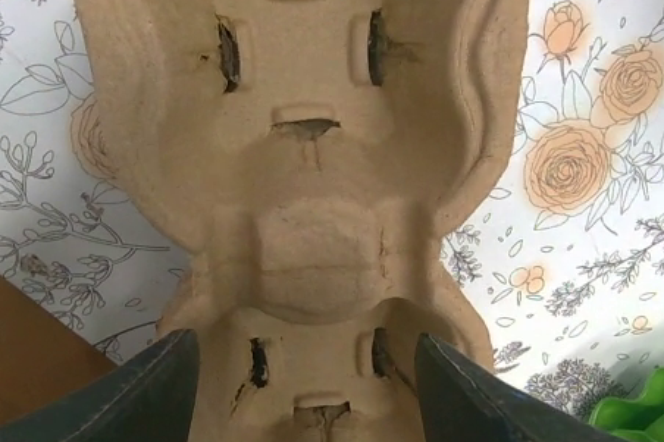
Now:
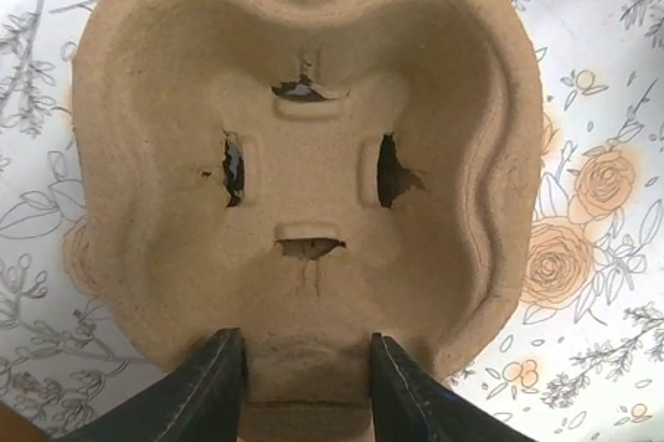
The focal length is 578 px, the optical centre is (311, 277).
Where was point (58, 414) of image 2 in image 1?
[65, 299]
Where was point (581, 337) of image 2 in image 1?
[590, 245]
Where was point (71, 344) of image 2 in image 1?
[78, 228]
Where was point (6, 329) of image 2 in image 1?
[13, 209]
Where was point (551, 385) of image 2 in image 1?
[556, 293]
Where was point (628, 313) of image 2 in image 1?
[640, 224]
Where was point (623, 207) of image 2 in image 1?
[647, 112]
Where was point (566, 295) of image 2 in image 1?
[580, 202]
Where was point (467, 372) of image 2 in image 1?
[474, 273]
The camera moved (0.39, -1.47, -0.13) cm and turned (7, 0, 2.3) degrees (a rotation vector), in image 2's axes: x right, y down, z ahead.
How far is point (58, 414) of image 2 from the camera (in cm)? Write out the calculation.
In image 1: (65, 299)
Lens distortion: small
Without the rotation = (65, 299) rotated by (-7, 0, -2.3) degrees = (64, 380)
Disparity in y = 380 - 414 = -34 px
Pixels from centre = 380 - 277 = 103 px
Depth = (focal length × move down - pixels from centre × move ahead) / disparity = (578 × (-1.47) - 103 × (-0.13)) / (-34) = (-849.66 - (-13.39)) / (-34) = -836.27 / (-34) = 24.6 cm
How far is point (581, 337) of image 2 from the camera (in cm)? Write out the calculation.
In image 1: (590, 245)
Lens distortion: small
Without the rotation = (590, 245) rotated by (-7, 0, -2.3) degrees = (590, 305)
Disparity in y = 305 - 337 = -32 px
Pixels from centre = 305 - 277 = 28 px
Depth = (focal length × move down - pixels from centre × move ahead) / disparity = (578 × (-1.47) - 28 × (-0.13)) / (-32) = (-849.66 - (-3.64)) / (-32) = -846.02 / (-32) = 26.4 cm
